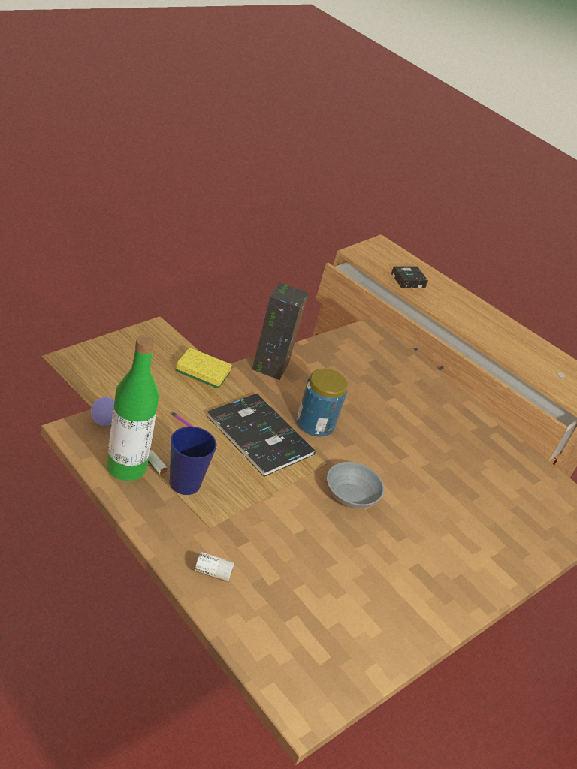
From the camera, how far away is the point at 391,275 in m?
2.636

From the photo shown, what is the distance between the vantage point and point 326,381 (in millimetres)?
1793

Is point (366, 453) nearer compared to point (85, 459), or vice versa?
point (85, 459)

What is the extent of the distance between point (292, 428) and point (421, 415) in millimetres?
329

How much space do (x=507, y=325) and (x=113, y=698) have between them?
1488 mm

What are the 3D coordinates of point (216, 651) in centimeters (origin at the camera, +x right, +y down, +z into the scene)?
(-11.4, 42.6, 140.3)

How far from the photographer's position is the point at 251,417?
5.992 feet

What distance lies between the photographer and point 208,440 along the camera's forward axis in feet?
5.332

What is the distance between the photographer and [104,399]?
1705 millimetres

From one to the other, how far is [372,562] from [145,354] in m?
0.562

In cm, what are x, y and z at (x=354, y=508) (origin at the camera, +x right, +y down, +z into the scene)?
(12.9, 24.2, 171.0)

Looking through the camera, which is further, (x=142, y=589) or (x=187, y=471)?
(x=142, y=589)

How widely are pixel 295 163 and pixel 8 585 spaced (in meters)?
3.134

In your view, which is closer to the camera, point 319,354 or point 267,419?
point 267,419

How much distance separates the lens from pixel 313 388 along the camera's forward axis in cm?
178.2

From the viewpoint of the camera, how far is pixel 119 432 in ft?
5.137

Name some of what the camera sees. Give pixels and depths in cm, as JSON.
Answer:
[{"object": "bowl", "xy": [354, 484], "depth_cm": 175.6}, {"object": "cup", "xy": [186, 467], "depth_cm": 158.0}]

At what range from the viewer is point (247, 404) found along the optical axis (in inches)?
73.10
